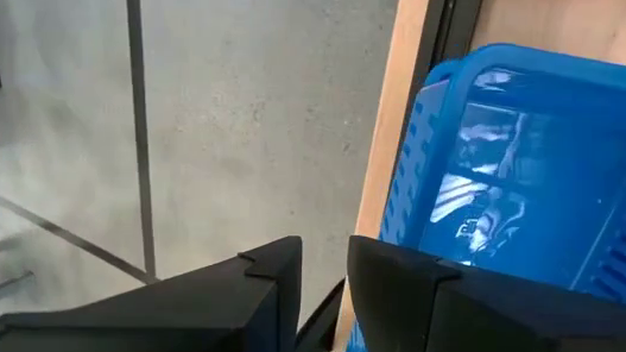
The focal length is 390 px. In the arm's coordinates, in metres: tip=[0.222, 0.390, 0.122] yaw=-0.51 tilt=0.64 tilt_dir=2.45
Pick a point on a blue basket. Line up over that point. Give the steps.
Blue basket: pixel (529, 196)
Going straight down, the gripper lands at: (444, 180)
Offset right in the picture ≈ 0.038 m
Offset up in the picture ≈ -0.006 m
Picture right, in the arm's axes = (cos(yaw), sin(yaw)) = (cos(-0.51), sin(-0.51)) = (0.873, -0.488)
Picture up, in the arm's axes = (-sin(yaw), cos(yaw)) = (0.488, 0.873)
Move = offset right · picture right + offset up · picture up = 0.038 · (0.873, -0.488) + (-0.006) · (0.488, 0.873) = (0.030, -0.024) m
Goal = tip + move = (0.222, 0.390) + (0.030, -0.024) = (0.252, 0.366) m
Distance to move = √(0.030² + (-0.024)²) = 0.038 m
Already lined up (within 0.02 m)? 0.038 ≥ 0.02, so no
